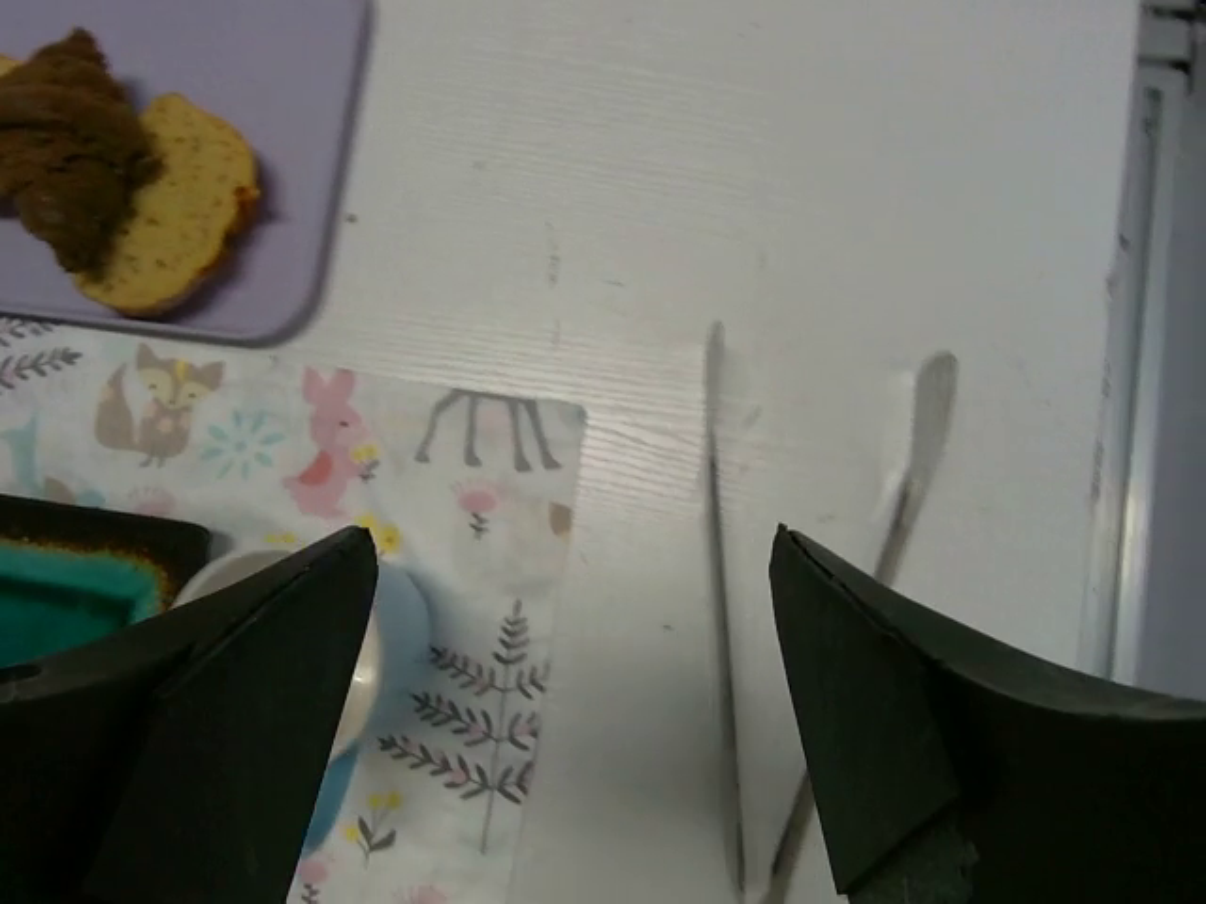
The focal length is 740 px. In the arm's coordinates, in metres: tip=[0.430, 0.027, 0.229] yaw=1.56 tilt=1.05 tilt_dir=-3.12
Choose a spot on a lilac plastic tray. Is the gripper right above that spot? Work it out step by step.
Lilac plastic tray: pixel (266, 64)
Where the gripper would land: (617, 567)
Gap right in the picture ≈ -0.192 m
Gap up in the picture ≈ 0.271 m
Picture right, in the arm's axes = (cos(yaw), sin(yaw)) = (cos(1.56), sin(1.56)) = (0.011, 1.000)
Picture up, in the arm's axes = (-sin(yaw), cos(yaw)) = (-1.000, 0.011)
Move = gap right * picture right + gap up * picture up = -0.192 * (0.011, 1.000) + 0.271 * (-1.000, 0.011) = (-0.273, -0.189) m
New position = tip + move = (0.430, 0.027) + (-0.273, -0.189) = (0.157, -0.162) m
Length of the move = sqrt((-0.273)^2 + (-0.189)^2) = 0.332 m
Lined up (within 0.02 m)? 0.332 >= 0.02, so no
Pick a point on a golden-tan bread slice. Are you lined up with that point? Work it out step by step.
Golden-tan bread slice: pixel (191, 211)
Where the gripper would land: (617, 567)
Gap right in the picture ≈ -0.213 m
Gap up in the picture ≈ 0.175 m
Picture right, in the arm's axes = (cos(yaw), sin(yaw)) = (cos(1.56), sin(1.56)) = (0.011, 1.000)
Picture up, in the arm's axes = (-sin(yaw), cos(yaw)) = (-1.000, 0.011)
Move = gap right * picture right + gap up * picture up = -0.213 * (0.011, 1.000) + 0.175 * (-1.000, 0.011) = (-0.177, -0.211) m
New position = tip + move = (0.430, 0.027) + (-0.177, -0.211) = (0.253, -0.184) m
Length of the move = sqrt((-0.177)^2 + (-0.211)^2) = 0.275 m
Lined up (within 0.02 m)? 0.275 >= 0.02, so no
